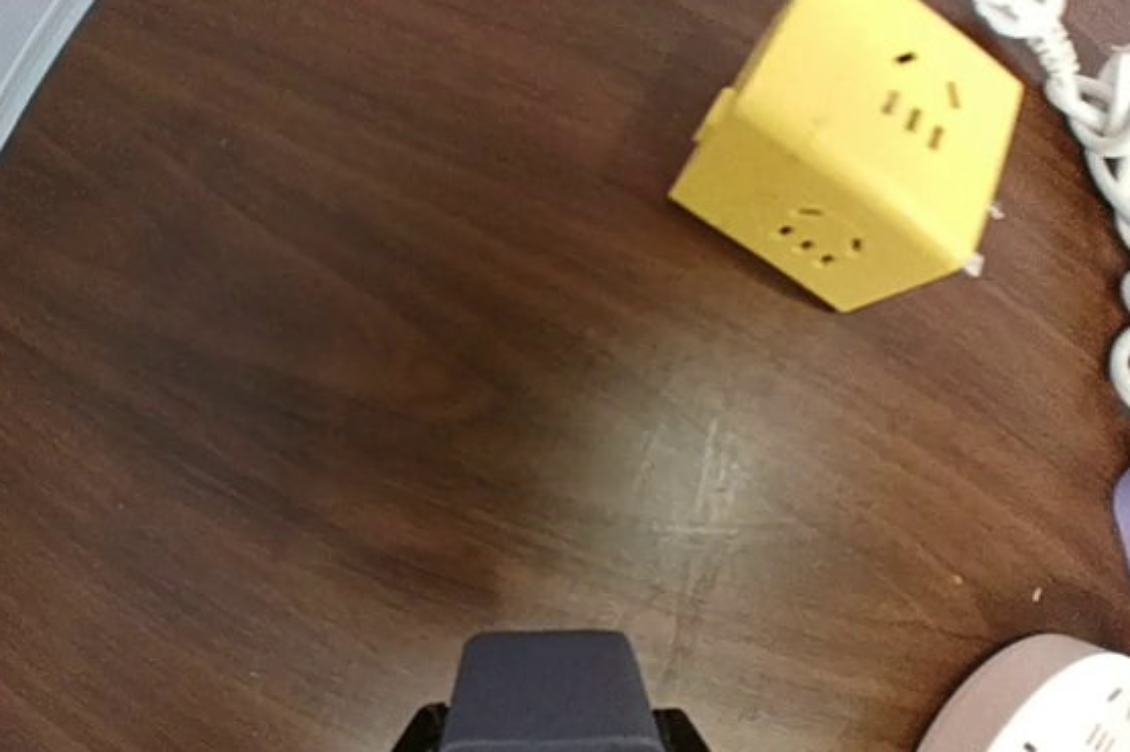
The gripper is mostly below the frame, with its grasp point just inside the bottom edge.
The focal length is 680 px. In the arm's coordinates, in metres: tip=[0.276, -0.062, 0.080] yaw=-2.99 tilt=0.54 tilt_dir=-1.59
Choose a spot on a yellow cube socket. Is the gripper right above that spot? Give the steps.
Yellow cube socket: at (848, 157)
Going straight down, the gripper lands at: (551, 740)
Offset right in the image: about 0.061 m
Offset up in the image: about 0.100 m
Image right, in the arm's axes = (cos(yaw), sin(yaw)) = (cos(-2.99), sin(-2.99)) = (-0.989, -0.151)
Image up, in the arm's axes = (-sin(yaw), cos(yaw)) = (0.151, -0.989)
Move = offset right * image right + offset up * image up = 0.061 * (-0.989, -0.151) + 0.100 * (0.151, -0.989) = (-0.045, -0.108) m
Target = tip + move = (0.276, -0.062) + (-0.045, -0.108) = (0.231, -0.170) m
Distance to move = sqrt((-0.045)^2 + (-0.108)^2) = 0.117 m
Lined up (within 0.02 m)? 0.117 >= 0.02, so no
